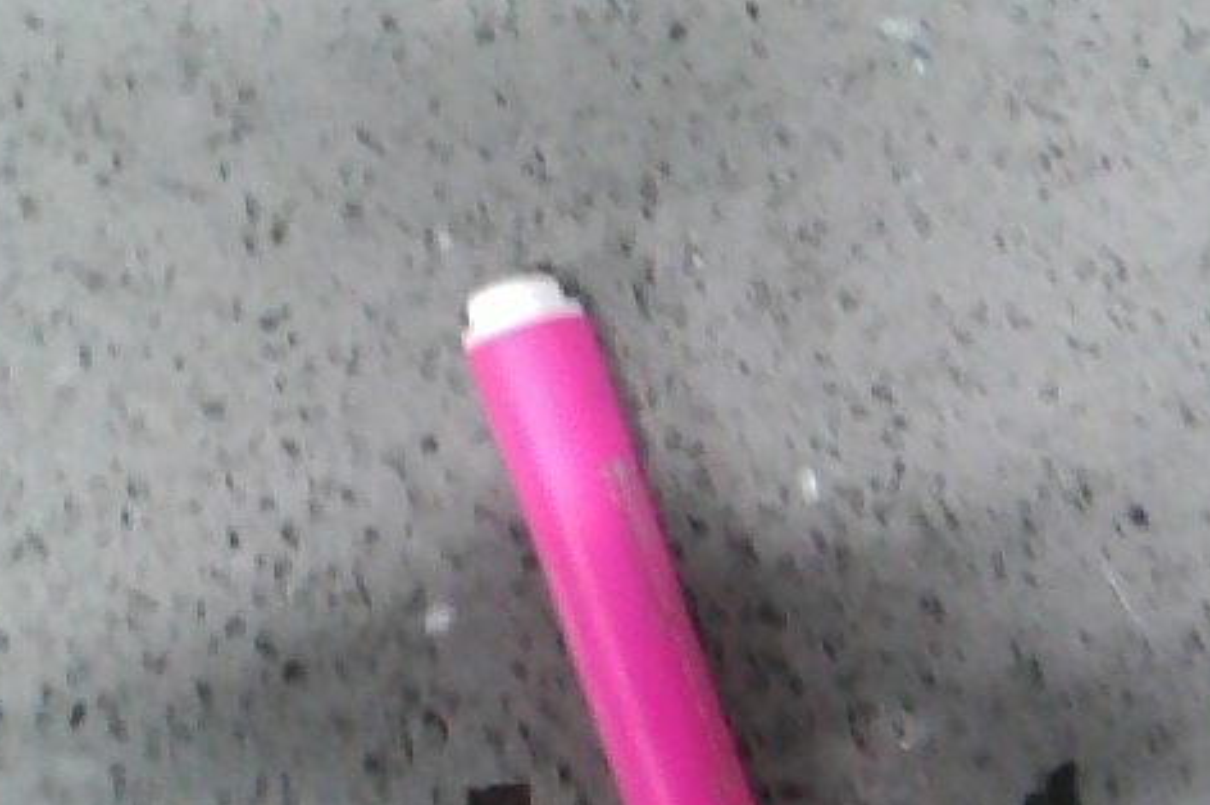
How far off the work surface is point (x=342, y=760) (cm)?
0.0 cm
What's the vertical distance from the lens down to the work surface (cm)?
16.7 cm
